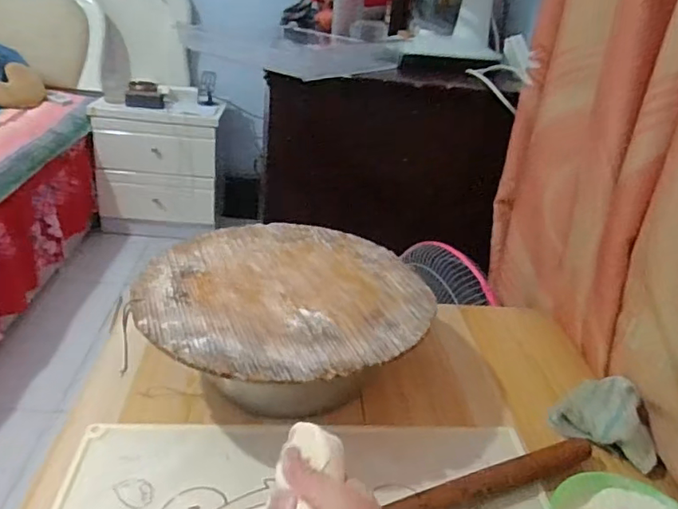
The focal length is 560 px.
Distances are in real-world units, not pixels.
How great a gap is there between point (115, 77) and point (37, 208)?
68.8 cm

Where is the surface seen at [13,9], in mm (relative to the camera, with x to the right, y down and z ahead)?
(-1208, -906, 2073)

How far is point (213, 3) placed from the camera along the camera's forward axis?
217.1cm

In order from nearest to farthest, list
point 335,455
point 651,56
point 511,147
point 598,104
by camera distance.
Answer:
point 335,455
point 651,56
point 598,104
point 511,147

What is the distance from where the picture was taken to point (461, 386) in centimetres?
76.7

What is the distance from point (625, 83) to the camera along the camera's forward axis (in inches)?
28.03

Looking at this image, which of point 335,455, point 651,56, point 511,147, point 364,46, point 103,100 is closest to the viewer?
point 335,455

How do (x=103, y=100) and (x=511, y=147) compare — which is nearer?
(x=511, y=147)

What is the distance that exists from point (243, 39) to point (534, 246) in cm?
162.4

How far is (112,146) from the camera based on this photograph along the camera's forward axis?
2.006 m

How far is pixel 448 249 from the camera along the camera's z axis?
1129 millimetres

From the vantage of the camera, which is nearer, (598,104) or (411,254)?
(598,104)

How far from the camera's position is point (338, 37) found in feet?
4.584

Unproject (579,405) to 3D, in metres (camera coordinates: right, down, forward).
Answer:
(0.304, 0.191, 0.705)

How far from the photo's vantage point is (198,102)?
2186 millimetres

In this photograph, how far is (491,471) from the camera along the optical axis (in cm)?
58.6

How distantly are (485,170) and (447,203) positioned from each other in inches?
5.02

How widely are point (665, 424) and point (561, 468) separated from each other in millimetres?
155

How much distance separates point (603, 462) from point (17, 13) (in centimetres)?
235.9

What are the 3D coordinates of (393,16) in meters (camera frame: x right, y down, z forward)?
(0.156, -0.681, 1.603)

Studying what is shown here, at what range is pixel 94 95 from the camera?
2.055 meters

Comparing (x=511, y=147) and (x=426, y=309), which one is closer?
(x=426, y=309)

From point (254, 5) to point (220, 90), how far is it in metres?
0.346
